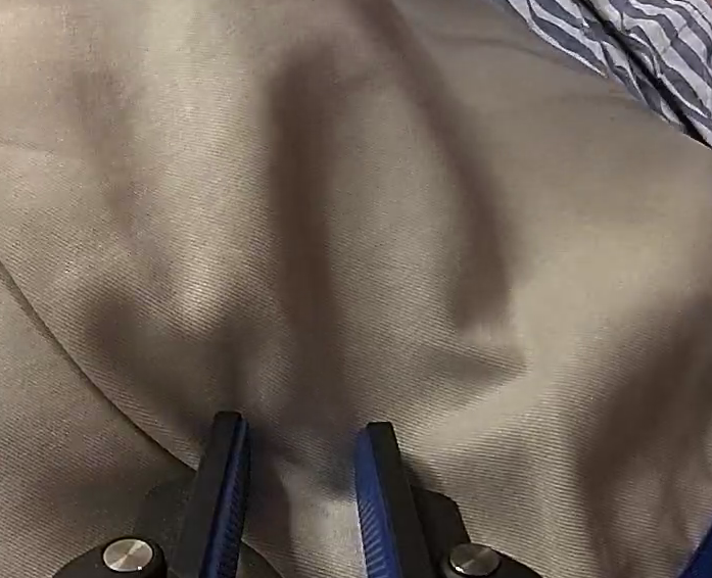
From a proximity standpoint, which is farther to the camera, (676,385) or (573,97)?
(573,97)

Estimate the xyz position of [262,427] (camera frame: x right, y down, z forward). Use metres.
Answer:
(-0.017, 0.025, 0.112)

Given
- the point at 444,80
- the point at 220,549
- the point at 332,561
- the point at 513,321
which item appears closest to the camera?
the point at 220,549

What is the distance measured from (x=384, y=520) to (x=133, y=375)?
5.1 centimetres

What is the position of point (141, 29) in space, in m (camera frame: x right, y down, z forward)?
(-0.051, -0.064, 0.138)

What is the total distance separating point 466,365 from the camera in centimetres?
12.2

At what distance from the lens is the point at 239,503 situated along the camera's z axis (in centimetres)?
9.4

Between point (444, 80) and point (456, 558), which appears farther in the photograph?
point (444, 80)

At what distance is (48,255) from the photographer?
0.109 metres

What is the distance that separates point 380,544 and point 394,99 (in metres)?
0.101

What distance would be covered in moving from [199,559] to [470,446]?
5.7 cm

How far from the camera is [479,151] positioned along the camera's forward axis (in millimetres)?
151

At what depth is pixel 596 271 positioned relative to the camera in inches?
5.33

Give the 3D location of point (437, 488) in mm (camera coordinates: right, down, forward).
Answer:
(15, 36, 111)

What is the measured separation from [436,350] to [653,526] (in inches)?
2.37

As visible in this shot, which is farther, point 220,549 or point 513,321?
point 513,321

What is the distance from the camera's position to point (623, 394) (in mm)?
120

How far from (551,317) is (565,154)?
52 mm

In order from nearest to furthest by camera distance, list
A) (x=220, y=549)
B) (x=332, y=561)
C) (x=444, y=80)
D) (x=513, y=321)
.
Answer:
(x=220, y=549) < (x=332, y=561) < (x=513, y=321) < (x=444, y=80)

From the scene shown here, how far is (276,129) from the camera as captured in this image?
0.423ft

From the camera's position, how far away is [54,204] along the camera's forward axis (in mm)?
113

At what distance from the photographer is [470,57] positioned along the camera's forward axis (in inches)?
6.81

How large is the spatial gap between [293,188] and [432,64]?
0.065 meters
